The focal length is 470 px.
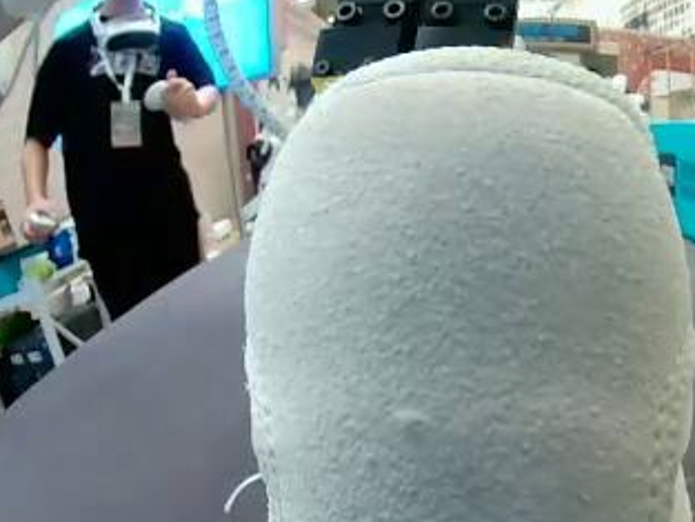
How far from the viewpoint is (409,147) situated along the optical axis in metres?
0.056

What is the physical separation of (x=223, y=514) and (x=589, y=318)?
161 mm

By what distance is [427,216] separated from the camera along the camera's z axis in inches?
2.09

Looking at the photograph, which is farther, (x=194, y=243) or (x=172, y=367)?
(x=194, y=243)

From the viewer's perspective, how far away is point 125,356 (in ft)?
1.198

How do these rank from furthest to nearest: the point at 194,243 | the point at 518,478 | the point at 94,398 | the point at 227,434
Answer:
the point at 194,243 → the point at 94,398 → the point at 227,434 → the point at 518,478

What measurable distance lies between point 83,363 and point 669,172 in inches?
26.34

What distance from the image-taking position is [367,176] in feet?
0.189

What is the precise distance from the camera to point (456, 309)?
49mm

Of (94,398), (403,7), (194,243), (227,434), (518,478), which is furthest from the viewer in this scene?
(194,243)

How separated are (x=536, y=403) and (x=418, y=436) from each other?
0.53 inches

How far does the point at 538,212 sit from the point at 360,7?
117 millimetres

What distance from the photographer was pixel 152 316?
18.27 inches

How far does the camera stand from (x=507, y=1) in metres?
0.121

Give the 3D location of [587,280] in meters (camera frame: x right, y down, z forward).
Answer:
(0.026, 0.001, 0.047)

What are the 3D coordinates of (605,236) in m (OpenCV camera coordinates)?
(0.029, -0.004, 0.048)

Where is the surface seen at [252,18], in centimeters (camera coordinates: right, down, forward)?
(-36.5, -80.6, 139.2)

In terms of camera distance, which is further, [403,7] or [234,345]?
[234,345]

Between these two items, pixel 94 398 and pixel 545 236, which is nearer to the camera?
pixel 545 236

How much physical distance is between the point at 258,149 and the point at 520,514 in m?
4.759

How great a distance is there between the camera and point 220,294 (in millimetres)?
483

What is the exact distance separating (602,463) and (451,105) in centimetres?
4.7

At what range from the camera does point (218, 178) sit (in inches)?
158.90
